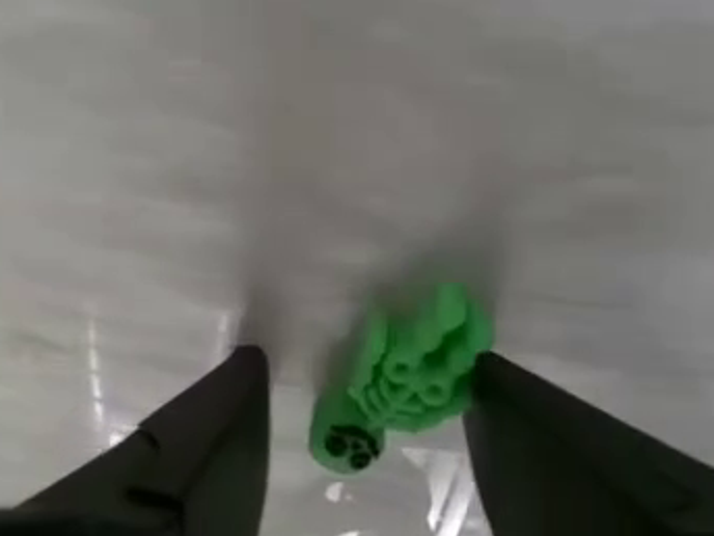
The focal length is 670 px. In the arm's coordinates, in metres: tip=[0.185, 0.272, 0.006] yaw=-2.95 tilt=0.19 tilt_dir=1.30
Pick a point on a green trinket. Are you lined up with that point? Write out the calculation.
Green trinket: pixel (399, 377)
Where the gripper would land: (367, 375)
Offset right in the picture: about 0.004 m
Offset up in the picture: about 0.006 m
Picture right, in the arm's axes = (cos(yaw), sin(yaw)) = (cos(-2.95), sin(-2.95)) = (-0.982, -0.190)
Picture up, in the arm's axes = (-sin(yaw), cos(yaw)) = (0.190, -0.982)
Move = offset right * picture right + offset up * picture up = 0.004 * (-0.982, -0.190) + 0.006 * (0.190, -0.982) = (-0.003, -0.007) m
Target = tip + move = (0.185, 0.272) + (-0.003, -0.007) = (0.182, 0.265) m
Length of the move = sqrt((-0.003)^2 + (-0.007)^2) = 0.008 m
Lined up (within 0.02 m)? 0.008 < 0.02, so yes
